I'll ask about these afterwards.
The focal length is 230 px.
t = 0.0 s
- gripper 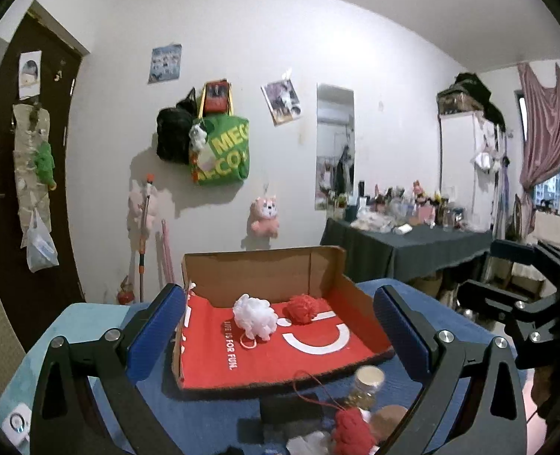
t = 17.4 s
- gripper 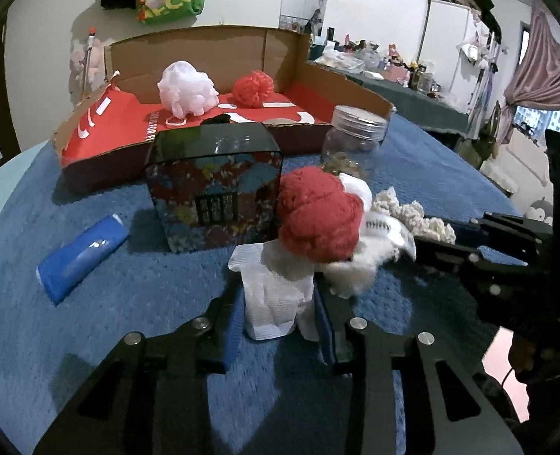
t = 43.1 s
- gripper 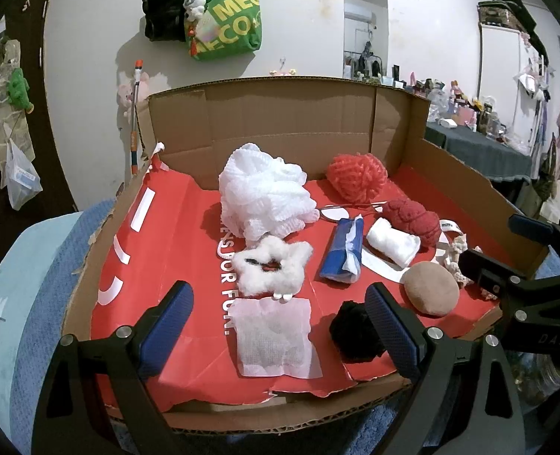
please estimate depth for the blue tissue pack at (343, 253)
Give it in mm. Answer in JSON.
{"result_mm": 170}

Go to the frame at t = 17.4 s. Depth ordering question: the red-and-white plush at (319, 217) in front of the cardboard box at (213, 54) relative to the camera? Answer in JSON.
{"result": true}

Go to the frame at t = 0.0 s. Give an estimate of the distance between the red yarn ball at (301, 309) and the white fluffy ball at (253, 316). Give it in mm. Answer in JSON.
{"result_mm": 108}

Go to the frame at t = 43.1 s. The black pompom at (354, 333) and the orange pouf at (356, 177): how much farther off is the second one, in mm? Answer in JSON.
{"result_mm": 122}

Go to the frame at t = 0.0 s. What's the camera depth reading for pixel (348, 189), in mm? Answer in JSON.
{"result_mm": 1529}

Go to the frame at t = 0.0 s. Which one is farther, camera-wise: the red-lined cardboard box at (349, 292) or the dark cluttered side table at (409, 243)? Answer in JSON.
{"result": "dark cluttered side table"}

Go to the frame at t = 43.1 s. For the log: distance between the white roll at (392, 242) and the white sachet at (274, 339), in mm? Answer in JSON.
{"result_mm": 127}

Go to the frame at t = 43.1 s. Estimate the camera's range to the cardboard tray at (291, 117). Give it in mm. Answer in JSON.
{"result_mm": 248}

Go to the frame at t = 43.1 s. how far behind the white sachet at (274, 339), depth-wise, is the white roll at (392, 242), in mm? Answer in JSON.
{"result_mm": 58}

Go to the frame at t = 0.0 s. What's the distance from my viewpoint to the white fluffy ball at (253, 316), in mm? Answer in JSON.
{"result_mm": 379}

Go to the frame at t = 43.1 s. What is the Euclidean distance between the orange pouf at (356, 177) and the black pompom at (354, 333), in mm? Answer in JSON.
{"result_mm": 172}

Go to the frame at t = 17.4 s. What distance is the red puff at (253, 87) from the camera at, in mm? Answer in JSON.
{"result_mm": 296}

